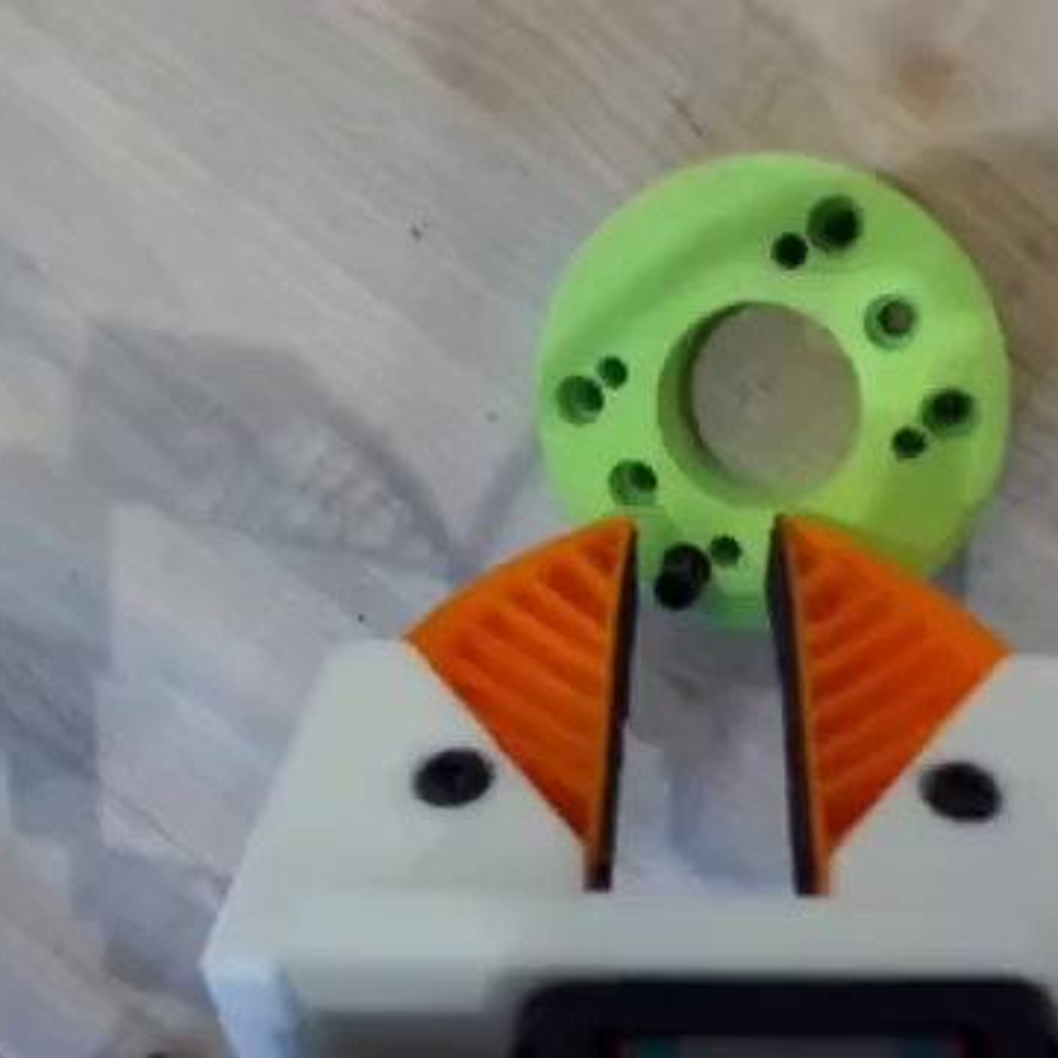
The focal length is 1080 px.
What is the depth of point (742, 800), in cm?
24.0
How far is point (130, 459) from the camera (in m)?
0.259
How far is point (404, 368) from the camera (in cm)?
23.6
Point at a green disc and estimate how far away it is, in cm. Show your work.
Location: (759, 230)
Opposite edges: (544, 451), (993, 312)
Apparent size = sqrt((993 - 544)^2 + (451 - 312)^2) = 470 px
Actual size ≈ 9.2 cm
Depth = focal length * actual size / apparent size = 1080 * 9.2 / 470 = 21.1 cm
